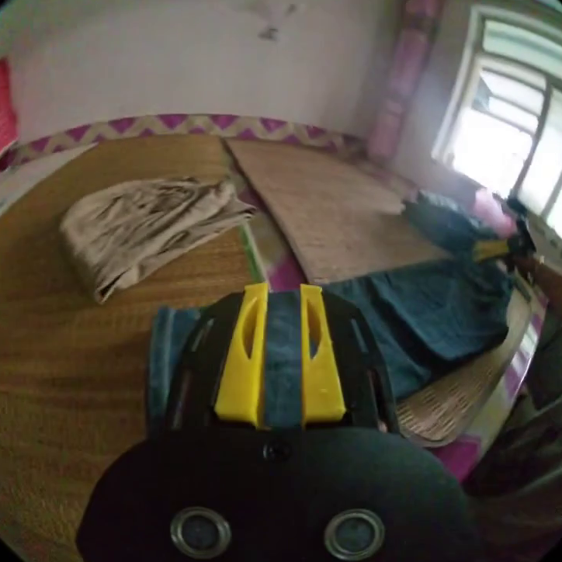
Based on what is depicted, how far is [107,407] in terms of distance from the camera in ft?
0.612

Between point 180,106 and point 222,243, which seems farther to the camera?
point 180,106

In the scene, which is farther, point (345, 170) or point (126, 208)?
point (345, 170)

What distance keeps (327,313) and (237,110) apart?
6.474 ft

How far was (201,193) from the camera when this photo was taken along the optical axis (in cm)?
51.3

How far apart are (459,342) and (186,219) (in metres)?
0.627

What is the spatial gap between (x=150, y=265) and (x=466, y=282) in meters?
0.829

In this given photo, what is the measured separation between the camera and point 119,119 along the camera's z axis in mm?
1132

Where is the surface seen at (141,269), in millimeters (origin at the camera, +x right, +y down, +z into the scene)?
(-237, -20, 330)

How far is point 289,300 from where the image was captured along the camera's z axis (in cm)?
35.8

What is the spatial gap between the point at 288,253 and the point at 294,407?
13.28 inches

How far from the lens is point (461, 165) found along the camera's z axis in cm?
130.1

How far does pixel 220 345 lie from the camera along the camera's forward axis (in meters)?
0.084

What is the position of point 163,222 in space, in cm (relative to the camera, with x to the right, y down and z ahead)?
(-23.8, -11.9, 39.9)

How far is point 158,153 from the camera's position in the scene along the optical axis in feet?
3.024

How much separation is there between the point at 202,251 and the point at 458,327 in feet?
1.906

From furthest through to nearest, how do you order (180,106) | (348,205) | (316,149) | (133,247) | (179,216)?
(316,149) > (180,106) > (348,205) > (179,216) > (133,247)

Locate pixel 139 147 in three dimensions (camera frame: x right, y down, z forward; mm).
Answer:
(-856, -808, 1017)

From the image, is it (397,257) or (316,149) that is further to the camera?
(316,149)

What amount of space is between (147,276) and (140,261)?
3.0cm

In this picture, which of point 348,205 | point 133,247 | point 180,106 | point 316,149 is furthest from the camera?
point 316,149

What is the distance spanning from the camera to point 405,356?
1.064 ft

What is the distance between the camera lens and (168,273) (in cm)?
35.6
